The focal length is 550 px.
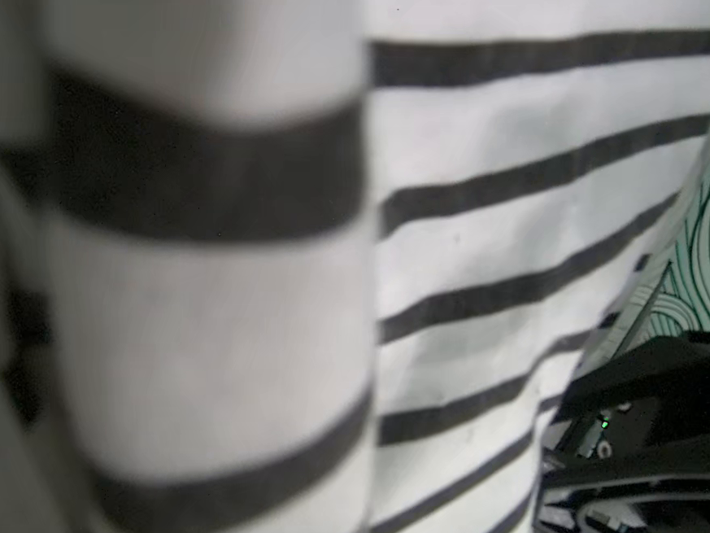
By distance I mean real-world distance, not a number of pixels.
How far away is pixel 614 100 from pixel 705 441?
116 mm

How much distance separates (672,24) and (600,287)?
1.99 inches

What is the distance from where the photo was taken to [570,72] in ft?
0.289

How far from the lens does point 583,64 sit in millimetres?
90

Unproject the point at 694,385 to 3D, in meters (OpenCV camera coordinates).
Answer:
(0.110, 0.038, 0.208)

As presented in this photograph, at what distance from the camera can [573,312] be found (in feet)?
0.415

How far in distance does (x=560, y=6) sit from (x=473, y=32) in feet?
0.056

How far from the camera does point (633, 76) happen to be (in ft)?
0.332

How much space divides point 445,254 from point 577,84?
0.031m

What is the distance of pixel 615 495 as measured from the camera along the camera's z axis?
0.174 meters

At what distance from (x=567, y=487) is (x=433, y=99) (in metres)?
0.138

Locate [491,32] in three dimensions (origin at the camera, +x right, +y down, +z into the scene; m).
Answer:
(0.015, -0.026, 0.072)

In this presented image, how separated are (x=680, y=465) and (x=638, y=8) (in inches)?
4.94

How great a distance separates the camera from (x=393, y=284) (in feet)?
0.263

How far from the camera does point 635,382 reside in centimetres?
20.3

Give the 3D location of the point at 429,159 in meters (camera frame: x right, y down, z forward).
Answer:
(0.009, -0.013, 0.075)

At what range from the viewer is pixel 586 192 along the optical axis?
0.108 meters

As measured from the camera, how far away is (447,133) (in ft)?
0.245
